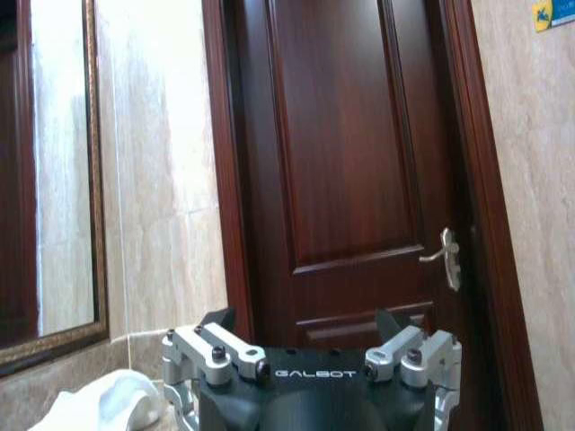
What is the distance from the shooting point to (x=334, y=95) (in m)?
1.02

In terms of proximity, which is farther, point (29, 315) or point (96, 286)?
point (29, 315)

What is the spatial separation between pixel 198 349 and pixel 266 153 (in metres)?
0.95

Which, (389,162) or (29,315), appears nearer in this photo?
(389,162)

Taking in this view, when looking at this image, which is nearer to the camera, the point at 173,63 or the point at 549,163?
the point at 549,163

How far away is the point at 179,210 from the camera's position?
1.01 meters

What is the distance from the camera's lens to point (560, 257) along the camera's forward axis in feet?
2.49

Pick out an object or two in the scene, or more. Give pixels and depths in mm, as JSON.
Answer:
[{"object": "towel", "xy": [112, 402], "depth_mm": 571}]

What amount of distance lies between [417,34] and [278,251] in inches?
28.34

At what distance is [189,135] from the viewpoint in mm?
1036

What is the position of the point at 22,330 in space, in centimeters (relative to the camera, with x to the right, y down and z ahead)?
(-103.1, 32.8, 112.9)

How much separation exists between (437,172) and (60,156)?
1371 millimetres

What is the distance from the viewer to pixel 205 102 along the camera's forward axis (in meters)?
1.04

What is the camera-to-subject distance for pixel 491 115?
818mm

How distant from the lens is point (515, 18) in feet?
2.70

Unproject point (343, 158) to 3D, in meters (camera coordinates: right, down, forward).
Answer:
(0.184, -0.152, 0.996)

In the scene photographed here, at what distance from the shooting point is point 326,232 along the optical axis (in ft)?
3.25

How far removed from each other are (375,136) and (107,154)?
36.75 inches
